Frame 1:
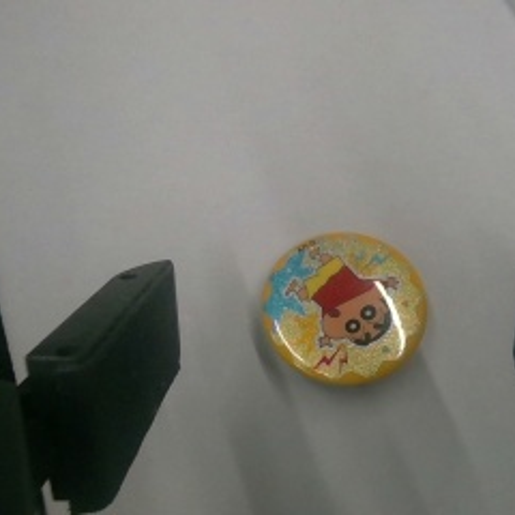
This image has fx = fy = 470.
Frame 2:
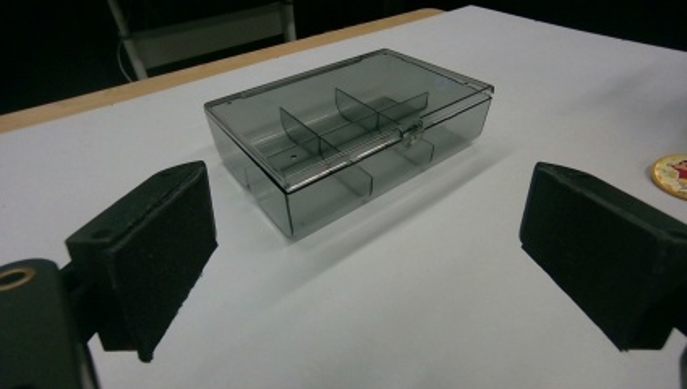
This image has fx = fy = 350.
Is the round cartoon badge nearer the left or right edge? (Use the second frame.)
Right
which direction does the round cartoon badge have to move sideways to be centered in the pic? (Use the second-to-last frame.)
Left
